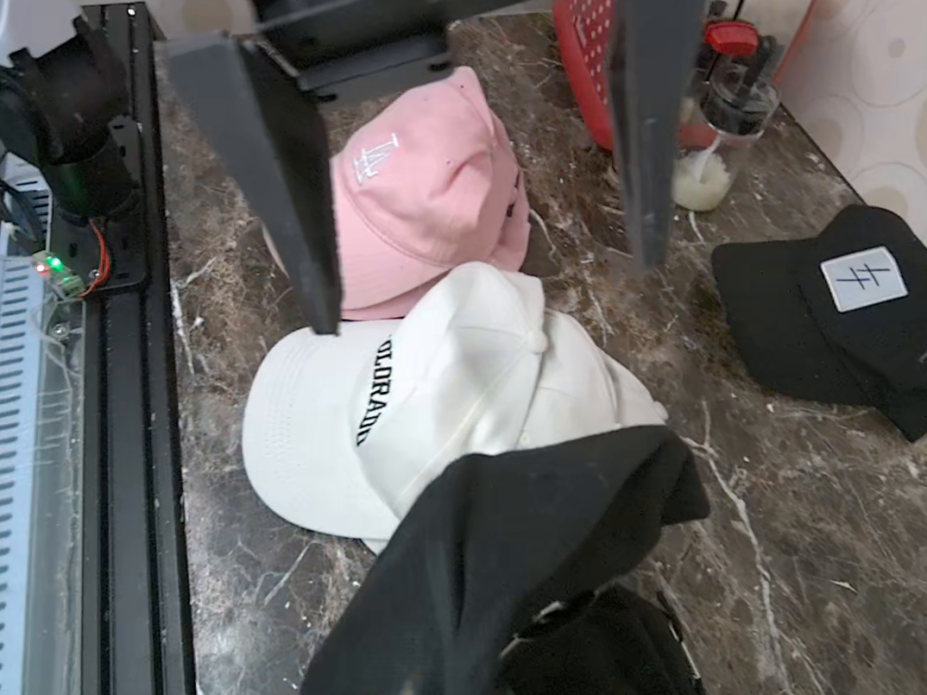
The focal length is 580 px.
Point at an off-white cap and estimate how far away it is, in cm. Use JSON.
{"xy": [483, 375], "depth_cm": 32.7}
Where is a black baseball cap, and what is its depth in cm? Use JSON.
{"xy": [852, 325], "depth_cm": 48.2}
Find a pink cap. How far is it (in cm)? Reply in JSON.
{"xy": [425, 173], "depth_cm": 40.6}
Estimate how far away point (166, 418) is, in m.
0.430
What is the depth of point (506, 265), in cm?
49.0
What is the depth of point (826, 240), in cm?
52.0
